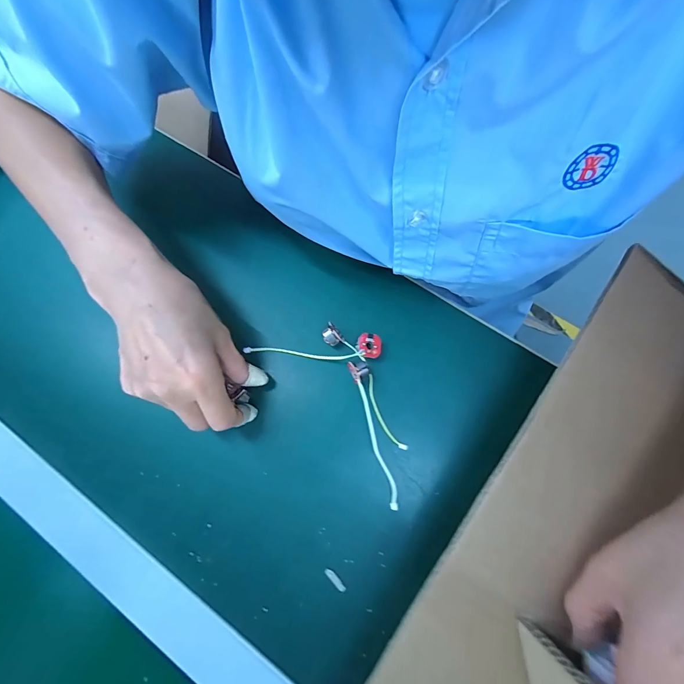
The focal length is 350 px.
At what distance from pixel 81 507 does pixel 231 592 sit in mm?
134

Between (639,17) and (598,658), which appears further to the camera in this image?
(598,658)

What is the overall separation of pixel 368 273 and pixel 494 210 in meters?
0.141

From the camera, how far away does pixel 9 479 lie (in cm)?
28.4

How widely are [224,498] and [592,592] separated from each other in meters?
0.242

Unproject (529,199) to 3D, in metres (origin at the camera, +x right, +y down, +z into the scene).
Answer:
(0.100, -0.076, 0.186)

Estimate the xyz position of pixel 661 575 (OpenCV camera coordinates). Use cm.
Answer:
(14.9, 10.8, 16.3)

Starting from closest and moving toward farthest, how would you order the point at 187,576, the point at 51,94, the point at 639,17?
1. the point at 639,17
2. the point at 51,94
3. the point at 187,576

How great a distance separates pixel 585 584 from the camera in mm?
195

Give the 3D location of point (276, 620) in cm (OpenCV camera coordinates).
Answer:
(-4.6, 19.6, 24.7)

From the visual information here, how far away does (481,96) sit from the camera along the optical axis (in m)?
0.153

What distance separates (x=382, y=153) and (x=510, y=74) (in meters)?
0.062

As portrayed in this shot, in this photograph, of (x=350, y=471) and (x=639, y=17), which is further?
(x=350, y=471)

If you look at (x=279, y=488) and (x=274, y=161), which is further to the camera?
(x=279, y=488)

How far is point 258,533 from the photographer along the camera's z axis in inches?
10.29

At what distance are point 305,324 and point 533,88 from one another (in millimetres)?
226

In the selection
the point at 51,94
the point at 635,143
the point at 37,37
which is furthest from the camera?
the point at 51,94

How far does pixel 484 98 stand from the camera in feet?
0.505

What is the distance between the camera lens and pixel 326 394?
0.938 feet

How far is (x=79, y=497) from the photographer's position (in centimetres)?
27.2

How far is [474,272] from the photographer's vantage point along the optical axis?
0.243m

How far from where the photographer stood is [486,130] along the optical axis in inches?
6.54

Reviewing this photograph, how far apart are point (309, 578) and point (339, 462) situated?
82 millimetres
